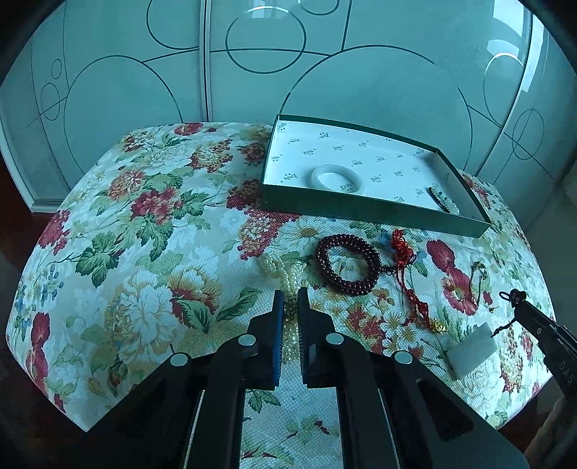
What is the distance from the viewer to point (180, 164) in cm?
27.9

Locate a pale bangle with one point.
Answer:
(337, 178)

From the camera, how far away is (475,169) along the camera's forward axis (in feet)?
1.43

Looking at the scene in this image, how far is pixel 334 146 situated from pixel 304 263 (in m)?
0.24

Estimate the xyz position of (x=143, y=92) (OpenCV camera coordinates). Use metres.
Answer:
(-0.339, -0.343, 0.334)

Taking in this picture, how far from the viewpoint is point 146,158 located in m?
0.29

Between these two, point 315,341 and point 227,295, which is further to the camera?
point 227,295

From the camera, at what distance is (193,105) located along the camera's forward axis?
0.38 metres

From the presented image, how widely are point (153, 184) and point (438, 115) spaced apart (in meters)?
0.56

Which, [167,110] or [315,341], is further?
[167,110]

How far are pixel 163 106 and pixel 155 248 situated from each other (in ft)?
1.30

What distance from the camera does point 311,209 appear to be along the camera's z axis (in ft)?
0.75

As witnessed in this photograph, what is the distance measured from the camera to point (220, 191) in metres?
0.25

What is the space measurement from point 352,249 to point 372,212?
1.97 inches

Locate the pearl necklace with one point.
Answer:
(285, 271)

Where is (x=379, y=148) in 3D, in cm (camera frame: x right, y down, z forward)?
(16.6, -17.5, 36.7)

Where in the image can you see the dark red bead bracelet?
(348,264)

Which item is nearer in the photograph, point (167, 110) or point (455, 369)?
point (455, 369)

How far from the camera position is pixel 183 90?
35.0cm

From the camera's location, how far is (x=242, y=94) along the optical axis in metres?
0.37
